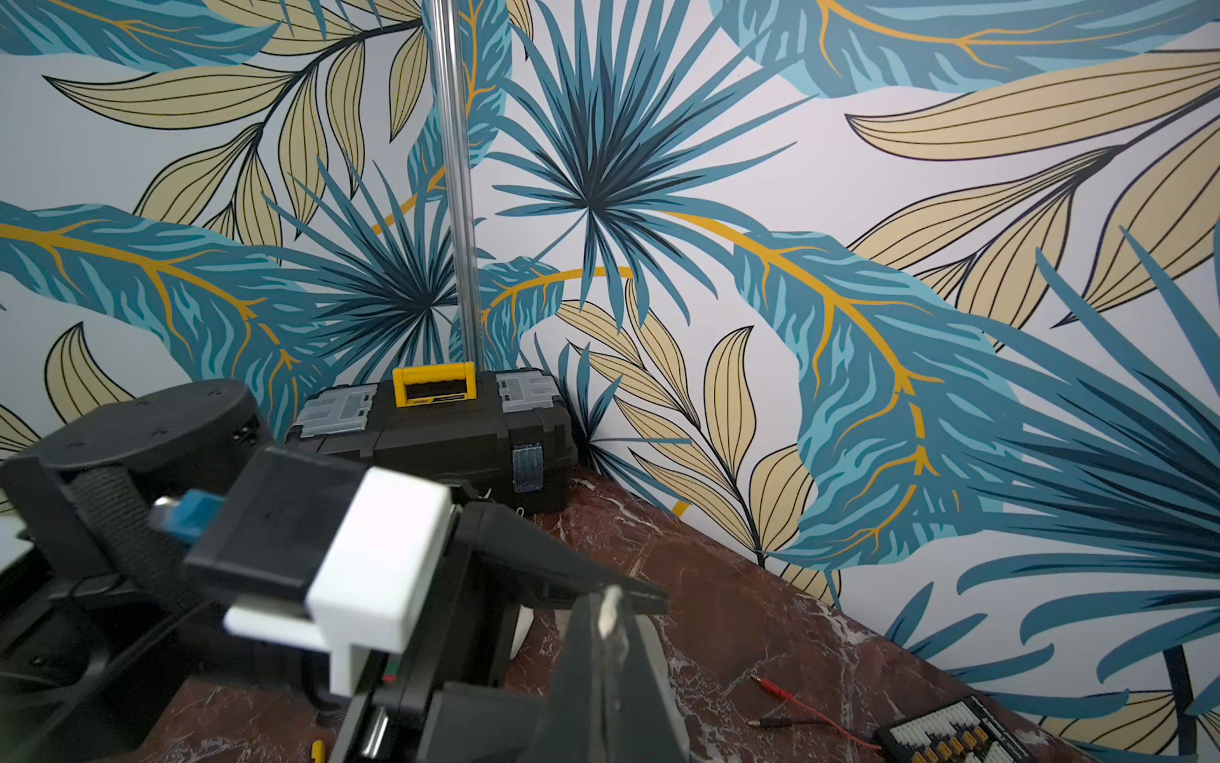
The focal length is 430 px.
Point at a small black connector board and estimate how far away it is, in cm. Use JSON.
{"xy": [959, 732], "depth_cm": 46.5}
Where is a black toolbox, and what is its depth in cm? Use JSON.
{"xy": [493, 438], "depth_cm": 64.3}
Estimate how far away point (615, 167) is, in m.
0.641
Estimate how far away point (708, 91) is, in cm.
53.3
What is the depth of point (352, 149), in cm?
67.8
